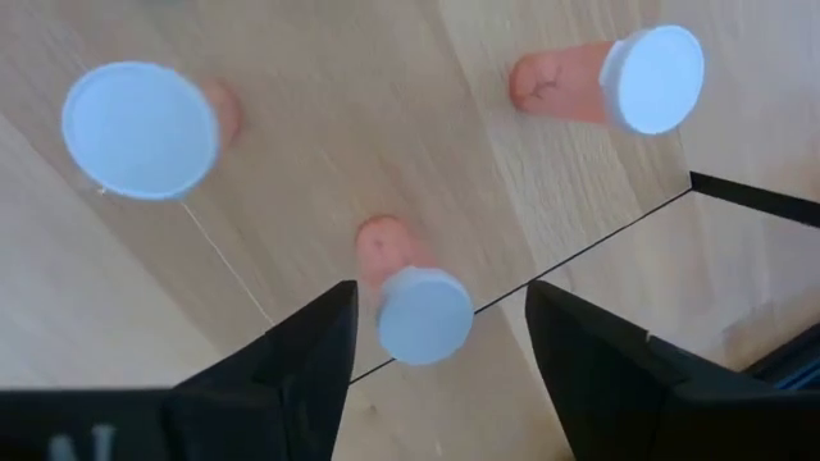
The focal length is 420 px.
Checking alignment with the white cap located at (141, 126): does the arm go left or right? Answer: left
